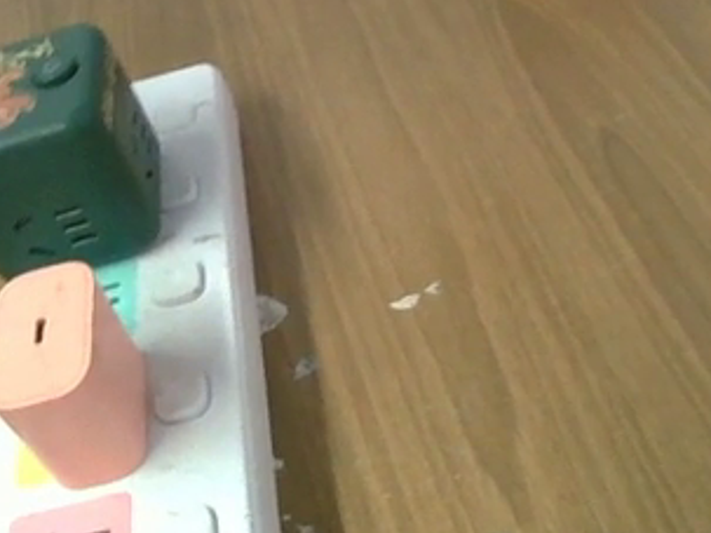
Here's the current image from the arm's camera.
Seen from the camera, the salmon plug at (69,369) lies at a depth of 22.1 cm.
Between point (280,339) and the dark green cube plug at (36,146), the one lying at greater depth is point (280,339).
Point (292,184) is at a depth of 35.1 cm.
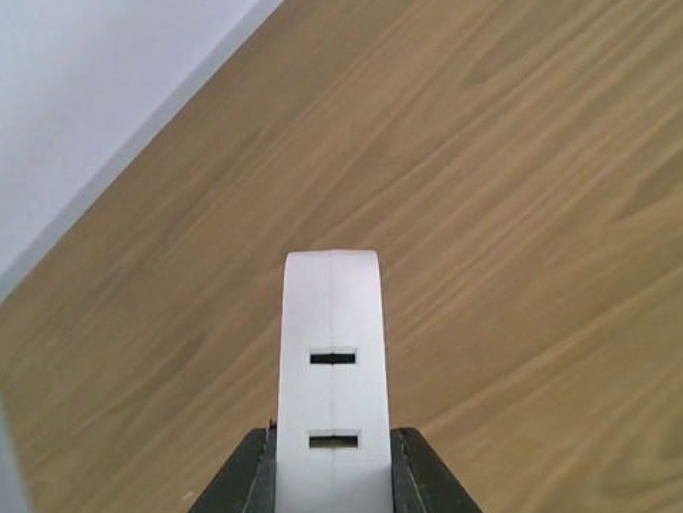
Seen from the camera, the white slotted plug at (331,344) lies at a depth of 8.6 cm.
Between point (212,330) and point (93,142), the one lying at greater depth is point (93,142).
Point (672,331) is at a depth of 20.0 cm.
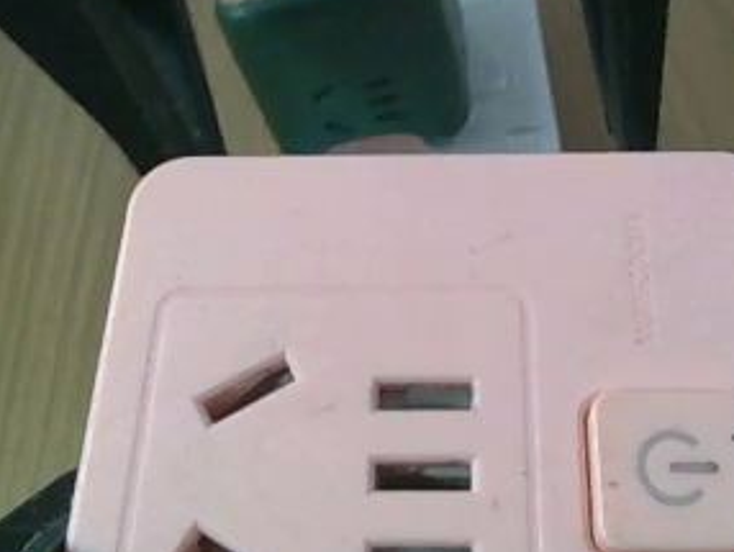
Seen from the camera, the dark green cube plug at (342,11) lies at a depth of 24.9 cm.
Between point (145,70) and point (535,121), the one lying at greater depth is point (535,121).
Point (311,268) is at a depth of 8.8 cm.
